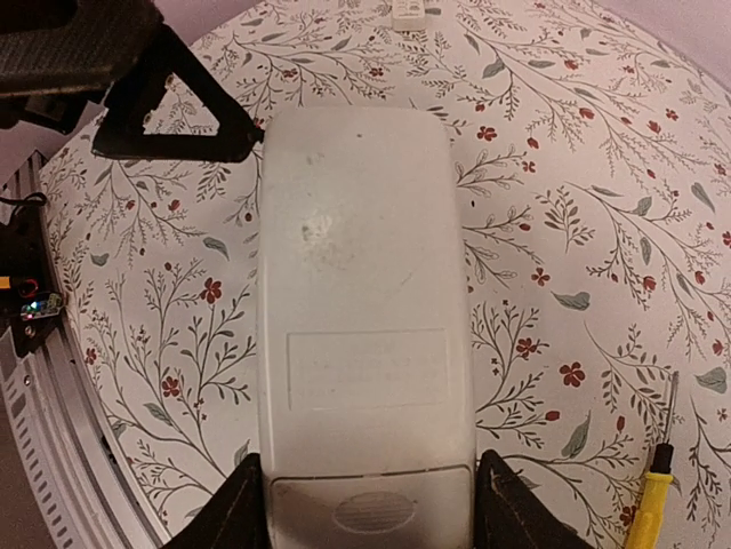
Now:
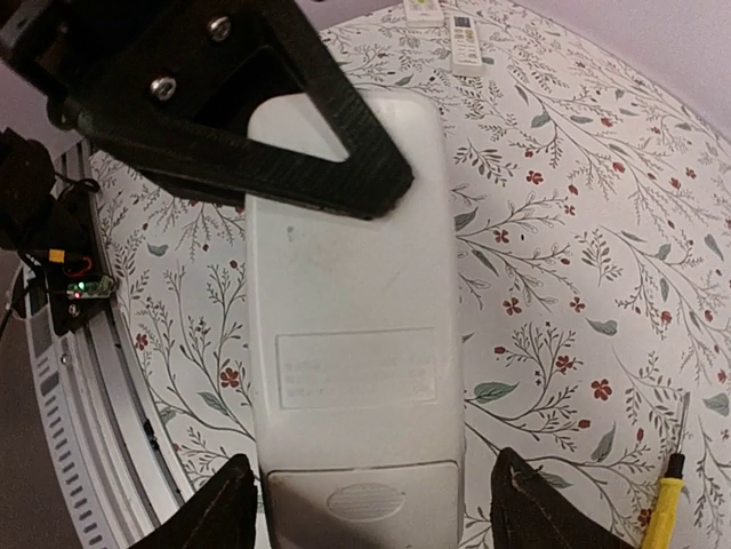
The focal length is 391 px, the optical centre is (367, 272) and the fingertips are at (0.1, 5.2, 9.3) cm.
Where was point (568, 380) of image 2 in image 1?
[531, 366]
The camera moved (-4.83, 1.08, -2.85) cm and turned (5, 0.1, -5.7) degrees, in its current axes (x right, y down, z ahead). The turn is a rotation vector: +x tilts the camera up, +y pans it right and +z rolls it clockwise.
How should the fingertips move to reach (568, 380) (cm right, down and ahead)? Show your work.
Same point in image 1: (531, 366)
Lens distortion: too large to triangulate
Estimated depth ~ 24.5 cm
Right of the camera ~ 14.2 cm
Down from the camera ~ 7.6 cm
Offset = (right, down, depth) - fingertips = (14.2, 7.6, 24.5) - (0.1, 5.2, 9.3) = (14.1, 2.4, 15.2) cm
Between the fingers? no
